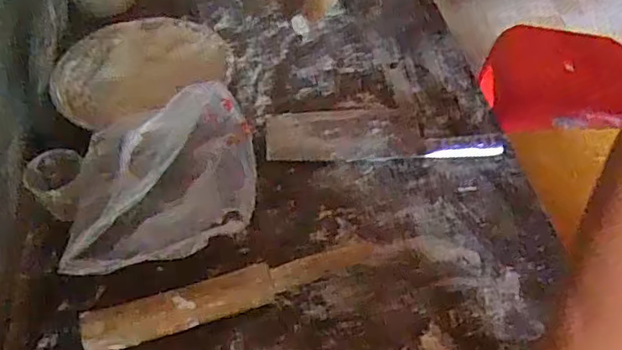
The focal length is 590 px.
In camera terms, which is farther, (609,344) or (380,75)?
(380,75)

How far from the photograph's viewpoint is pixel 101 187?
0.631m

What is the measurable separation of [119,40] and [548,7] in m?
2.166

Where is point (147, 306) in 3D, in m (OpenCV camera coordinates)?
(-0.157, 0.125, 0.561)

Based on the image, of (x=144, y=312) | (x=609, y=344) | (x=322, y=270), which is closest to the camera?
(x=609, y=344)

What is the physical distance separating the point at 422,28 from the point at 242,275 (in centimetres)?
56.5

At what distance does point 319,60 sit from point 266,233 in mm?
331

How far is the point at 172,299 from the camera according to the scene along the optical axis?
1.852ft

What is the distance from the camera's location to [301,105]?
820mm

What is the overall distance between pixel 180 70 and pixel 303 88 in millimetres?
177

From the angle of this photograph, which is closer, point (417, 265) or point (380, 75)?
point (417, 265)

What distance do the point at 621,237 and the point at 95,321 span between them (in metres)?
0.446

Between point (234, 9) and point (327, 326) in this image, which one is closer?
point (327, 326)

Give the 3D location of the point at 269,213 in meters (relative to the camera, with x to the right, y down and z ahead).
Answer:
(-0.049, 0.046, 0.691)

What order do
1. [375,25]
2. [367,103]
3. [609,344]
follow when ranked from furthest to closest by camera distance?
1. [375,25]
2. [367,103]
3. [609,344]

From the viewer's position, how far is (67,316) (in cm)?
59.8

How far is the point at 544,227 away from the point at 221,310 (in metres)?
0.386

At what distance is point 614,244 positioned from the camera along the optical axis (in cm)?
33.7

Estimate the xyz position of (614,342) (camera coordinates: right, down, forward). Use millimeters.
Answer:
(188, 104, 363)

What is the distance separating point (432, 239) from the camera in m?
0.675

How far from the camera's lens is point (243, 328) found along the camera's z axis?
58.1 cm

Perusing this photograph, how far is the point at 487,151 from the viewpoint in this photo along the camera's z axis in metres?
0.756

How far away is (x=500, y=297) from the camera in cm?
62.6
